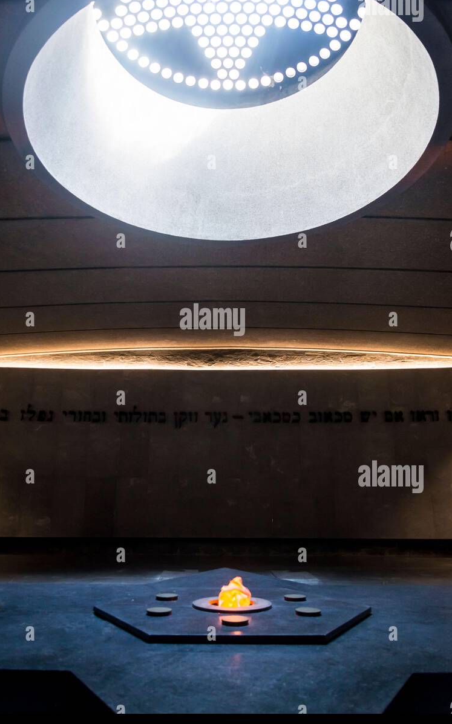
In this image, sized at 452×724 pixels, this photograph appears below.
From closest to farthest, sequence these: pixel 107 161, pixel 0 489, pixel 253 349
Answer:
pixel 107 161 < pixel 0 489 < pixel 253 349

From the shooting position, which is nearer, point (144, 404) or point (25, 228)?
point (25, 228)

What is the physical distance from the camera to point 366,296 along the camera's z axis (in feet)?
38.0

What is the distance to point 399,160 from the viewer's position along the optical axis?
7.61 m

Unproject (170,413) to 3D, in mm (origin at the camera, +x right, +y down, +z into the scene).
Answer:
(-1114, 1031, 13090)

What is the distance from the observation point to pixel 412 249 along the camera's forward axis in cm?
976

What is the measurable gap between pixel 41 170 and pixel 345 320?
7085 mm

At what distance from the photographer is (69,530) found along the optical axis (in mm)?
12315

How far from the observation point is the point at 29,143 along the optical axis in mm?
6922

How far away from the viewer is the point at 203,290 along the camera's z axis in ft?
37.3

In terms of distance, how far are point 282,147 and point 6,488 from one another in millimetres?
8238

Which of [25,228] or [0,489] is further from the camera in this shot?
[0,489]

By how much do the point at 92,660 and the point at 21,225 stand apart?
6638 millimetres

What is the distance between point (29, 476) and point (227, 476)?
3.85 m

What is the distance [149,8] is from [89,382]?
8064 mm

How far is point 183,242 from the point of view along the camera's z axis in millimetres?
8940

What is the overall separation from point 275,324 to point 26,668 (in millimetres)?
9796

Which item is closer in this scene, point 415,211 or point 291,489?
point 415,211

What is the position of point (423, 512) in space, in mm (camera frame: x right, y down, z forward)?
(3781, 2881, 12572)

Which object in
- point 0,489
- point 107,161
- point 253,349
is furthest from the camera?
point 253,349

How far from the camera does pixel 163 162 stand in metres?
8.84

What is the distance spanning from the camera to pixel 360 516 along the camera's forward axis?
12.6 meters

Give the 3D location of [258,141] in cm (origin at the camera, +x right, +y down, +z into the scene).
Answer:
(43, -299, 869)
